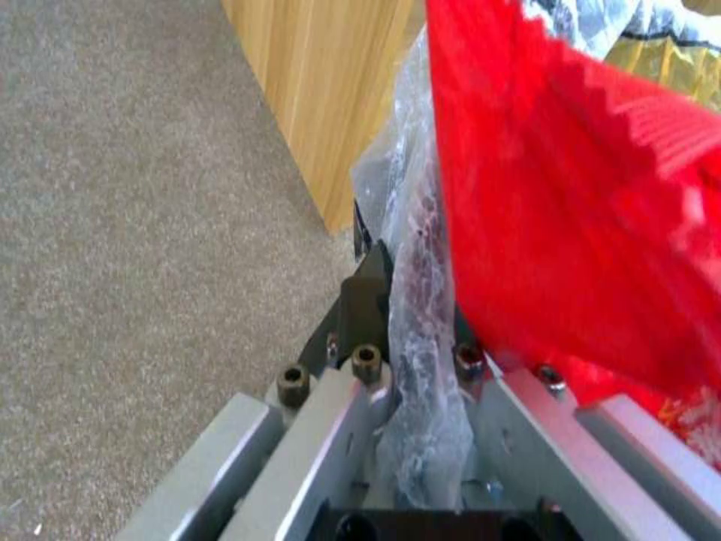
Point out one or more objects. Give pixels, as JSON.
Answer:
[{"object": "red wrapper", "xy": [571, 225]}]

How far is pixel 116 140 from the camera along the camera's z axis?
0.432 metres

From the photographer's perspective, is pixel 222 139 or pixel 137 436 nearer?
pixel 137 436

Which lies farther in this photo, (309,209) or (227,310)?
(309,209)

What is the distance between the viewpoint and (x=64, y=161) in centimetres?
39.9

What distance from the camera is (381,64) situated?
323 mm

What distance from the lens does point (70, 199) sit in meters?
0.381

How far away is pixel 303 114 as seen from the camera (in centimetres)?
46.0

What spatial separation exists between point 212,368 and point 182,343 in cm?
3.5

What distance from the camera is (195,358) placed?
350 mm

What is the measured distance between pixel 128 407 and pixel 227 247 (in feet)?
0.515

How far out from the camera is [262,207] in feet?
1.495

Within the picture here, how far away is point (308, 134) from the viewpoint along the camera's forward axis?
45.9 centimetres

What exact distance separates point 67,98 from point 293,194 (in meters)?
0.280

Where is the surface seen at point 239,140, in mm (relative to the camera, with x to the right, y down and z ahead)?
(-161, -133, 494)

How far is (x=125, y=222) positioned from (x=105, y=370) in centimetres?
12.8

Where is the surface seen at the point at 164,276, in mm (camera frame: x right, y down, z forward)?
(-201, 4, 376)

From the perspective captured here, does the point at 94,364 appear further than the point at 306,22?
No
